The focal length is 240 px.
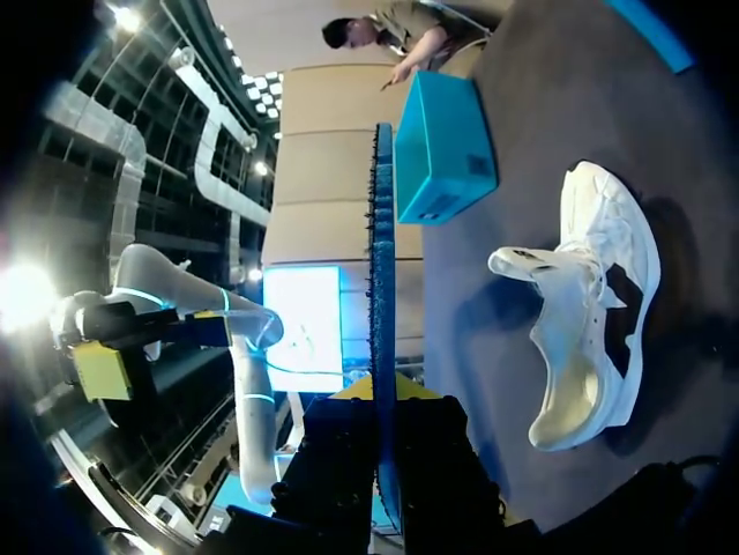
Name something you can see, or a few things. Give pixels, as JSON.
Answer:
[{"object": "insole", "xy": [383, 289]}]

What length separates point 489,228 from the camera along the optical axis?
1.527 ft

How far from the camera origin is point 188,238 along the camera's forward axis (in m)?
4.01

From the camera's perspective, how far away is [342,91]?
1932 millimetres

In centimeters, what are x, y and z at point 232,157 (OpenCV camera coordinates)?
(-394.7, -325.5, 473.3)

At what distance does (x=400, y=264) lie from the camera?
205.8 cm

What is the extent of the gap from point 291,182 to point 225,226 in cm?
452.7

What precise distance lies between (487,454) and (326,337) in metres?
1.65

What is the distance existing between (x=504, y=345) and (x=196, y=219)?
6125mm

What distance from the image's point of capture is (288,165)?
2.14m

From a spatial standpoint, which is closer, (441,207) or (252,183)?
(441,207)

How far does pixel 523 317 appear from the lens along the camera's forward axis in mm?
363

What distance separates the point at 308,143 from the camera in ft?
7.01

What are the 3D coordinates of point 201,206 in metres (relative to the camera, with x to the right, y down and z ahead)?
(-4.330, -1.829, 4.291)

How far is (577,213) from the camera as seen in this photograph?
6.74 inches

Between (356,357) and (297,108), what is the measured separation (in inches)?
103.93

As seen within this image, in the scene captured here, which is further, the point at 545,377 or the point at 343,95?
the point at 343,95

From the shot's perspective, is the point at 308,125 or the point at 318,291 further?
the point at 308,125
